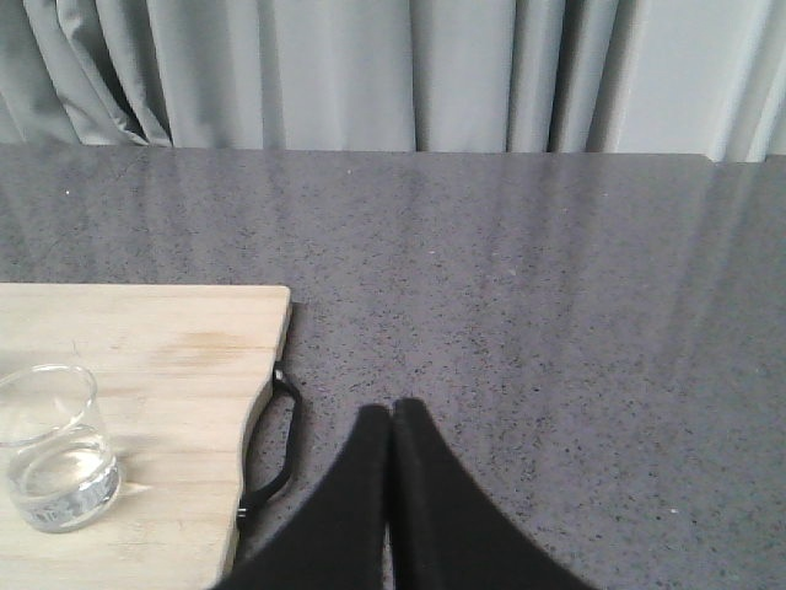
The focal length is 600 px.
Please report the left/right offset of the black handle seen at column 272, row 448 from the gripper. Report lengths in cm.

left by 6.9 cm

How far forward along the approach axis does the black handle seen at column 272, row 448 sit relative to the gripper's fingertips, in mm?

187 mm

